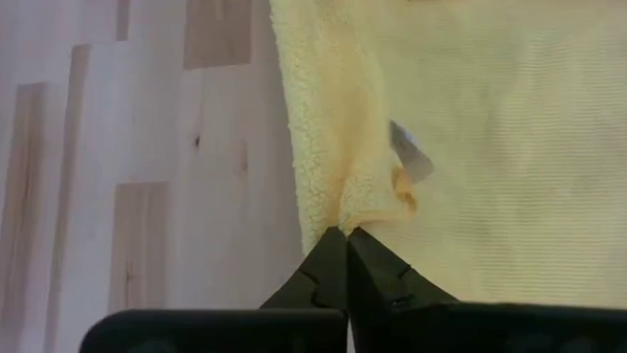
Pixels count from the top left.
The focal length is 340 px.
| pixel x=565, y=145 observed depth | 0.179 m |
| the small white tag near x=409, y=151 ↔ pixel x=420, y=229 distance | 0.043 m |
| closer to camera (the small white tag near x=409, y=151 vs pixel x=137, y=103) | The small white tag near x=409, y=151 |
